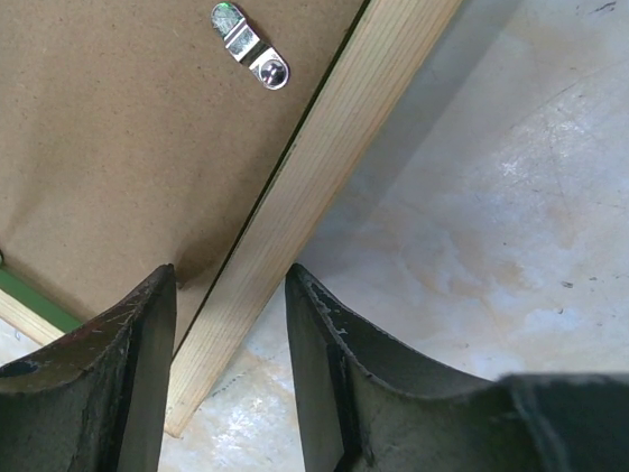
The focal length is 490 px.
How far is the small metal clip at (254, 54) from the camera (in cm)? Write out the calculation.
Real size ~ 2.5 cm
Edge pixels: (214, 8), (282, 86)
Size in pixels = sqrt((282 - 214)**2 + (86 - 8)**2) = 103 px
Depth = focal length * real size / size in pixels = 490 * 2.5 / 103 = 11.9 cm
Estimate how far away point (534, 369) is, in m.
0.14
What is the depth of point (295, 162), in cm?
12.5
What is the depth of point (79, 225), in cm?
16.3
